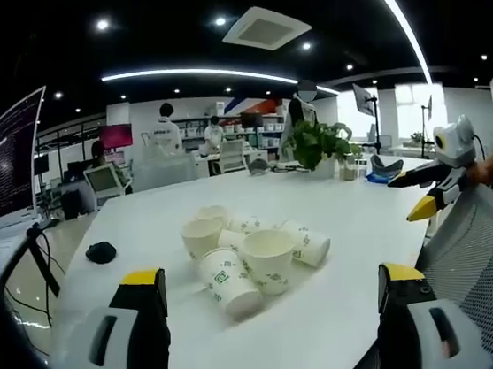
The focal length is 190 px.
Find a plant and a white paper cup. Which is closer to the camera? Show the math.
Plant: pixel (313, 142), depth: about 82.8 cm
White paper cup: pixel (228, 283), depth: about 20.0 cm
Comparison: 20.0 < 82.8
Answer: white paper cup
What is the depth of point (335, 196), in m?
0.646
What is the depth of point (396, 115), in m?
4.489
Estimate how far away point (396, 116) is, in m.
4.490
